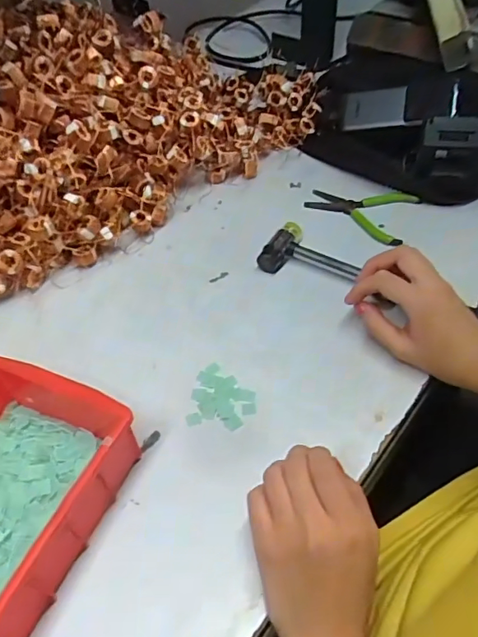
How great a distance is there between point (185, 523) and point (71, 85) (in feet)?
1.393

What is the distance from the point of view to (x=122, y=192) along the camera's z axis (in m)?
0.552

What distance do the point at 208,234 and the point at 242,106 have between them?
0.223 m

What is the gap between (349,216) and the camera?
1.871 ft

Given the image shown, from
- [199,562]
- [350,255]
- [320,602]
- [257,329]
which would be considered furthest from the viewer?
[350,255]

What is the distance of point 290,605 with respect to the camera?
0.312 m

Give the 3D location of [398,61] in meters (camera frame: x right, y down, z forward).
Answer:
(0.207, -0.333, 0.673)

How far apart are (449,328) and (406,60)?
0.429m

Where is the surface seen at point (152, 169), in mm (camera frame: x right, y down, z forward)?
(-95, -164, 572)

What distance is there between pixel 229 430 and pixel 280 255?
191 mm

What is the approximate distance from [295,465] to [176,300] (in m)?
0.229

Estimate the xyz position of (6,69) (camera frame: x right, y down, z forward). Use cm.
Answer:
(-23.0, -24.6, 51.3)

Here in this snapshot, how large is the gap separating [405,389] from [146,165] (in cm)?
35.9

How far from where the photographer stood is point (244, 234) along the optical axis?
0.569 metres

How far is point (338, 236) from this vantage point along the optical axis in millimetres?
575

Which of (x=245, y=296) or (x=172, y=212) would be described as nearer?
(x=245, y=296)

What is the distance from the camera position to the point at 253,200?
600mm

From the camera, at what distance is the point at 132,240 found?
0.562 meters

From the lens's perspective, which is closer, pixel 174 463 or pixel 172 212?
pixel 174 463

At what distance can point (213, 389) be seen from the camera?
444 mm

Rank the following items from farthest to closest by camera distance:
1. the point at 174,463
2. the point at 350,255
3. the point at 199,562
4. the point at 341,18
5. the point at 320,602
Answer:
the point at 341,18
the point at 350,255
the point at 174,463
the point at 199,562
the point at 320,602

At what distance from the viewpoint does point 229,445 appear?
0.409 m
